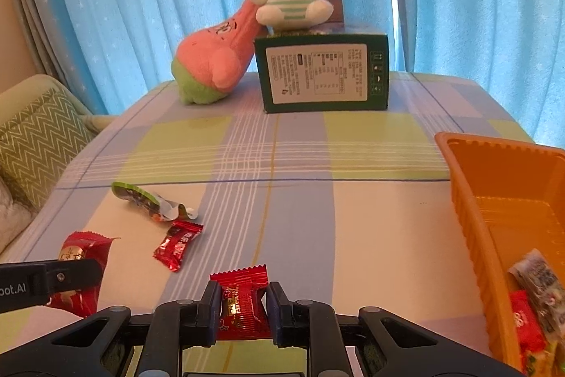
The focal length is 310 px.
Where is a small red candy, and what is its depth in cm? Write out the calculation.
Location: (181, 232)
Edge pixels: (164, 264), (189, 221)
Size in pixels = sqrt((189 - 164)**2 + (264 - 221)**2) = 50 px
Real size ~ 5.0 cm
Depth = focal length * real size / size in pixels = 310 * 5.0 / 50 = 31.0 cm
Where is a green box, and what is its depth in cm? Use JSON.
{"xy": [331, 66], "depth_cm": 41.1}
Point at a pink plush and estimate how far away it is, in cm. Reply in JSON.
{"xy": [211, 60], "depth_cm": 48.6}
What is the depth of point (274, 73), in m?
0.44
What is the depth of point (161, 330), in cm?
7.6
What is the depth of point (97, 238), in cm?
19.6
